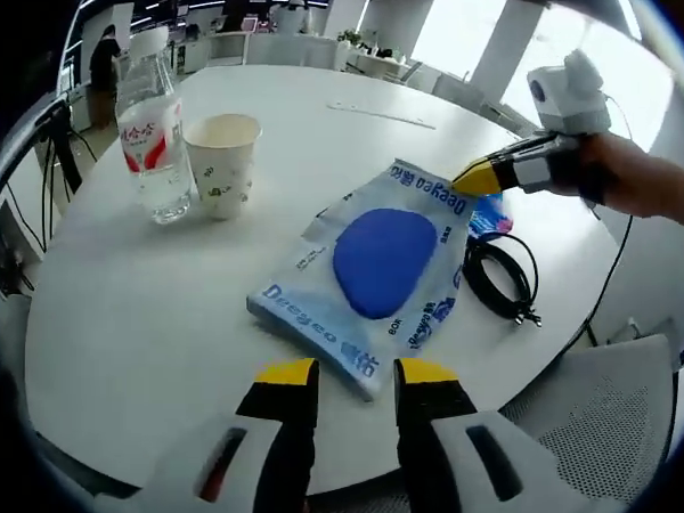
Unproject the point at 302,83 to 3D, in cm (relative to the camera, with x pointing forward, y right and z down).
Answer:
(56.6, -12.3, -50.3)

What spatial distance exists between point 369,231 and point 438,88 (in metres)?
2.419

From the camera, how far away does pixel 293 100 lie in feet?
1.461

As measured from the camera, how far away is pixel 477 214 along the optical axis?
291mm

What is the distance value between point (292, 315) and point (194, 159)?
0.457 ft

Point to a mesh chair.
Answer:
(624,423)

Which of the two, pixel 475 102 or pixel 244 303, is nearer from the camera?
pixel 244 303

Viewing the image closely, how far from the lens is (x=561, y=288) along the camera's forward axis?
265mm

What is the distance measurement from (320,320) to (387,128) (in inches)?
17.04

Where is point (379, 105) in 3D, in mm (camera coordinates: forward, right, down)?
(552, 94, -407)

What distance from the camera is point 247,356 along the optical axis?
0.464 ft

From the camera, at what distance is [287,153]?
0.297 meters

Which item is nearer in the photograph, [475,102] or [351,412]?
[351,412]

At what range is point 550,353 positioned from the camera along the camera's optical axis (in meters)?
0.186

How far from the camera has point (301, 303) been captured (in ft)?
0.527

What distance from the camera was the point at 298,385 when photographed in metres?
0.084

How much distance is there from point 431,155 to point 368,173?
18.7cm

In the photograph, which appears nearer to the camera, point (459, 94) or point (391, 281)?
point (391, 281)
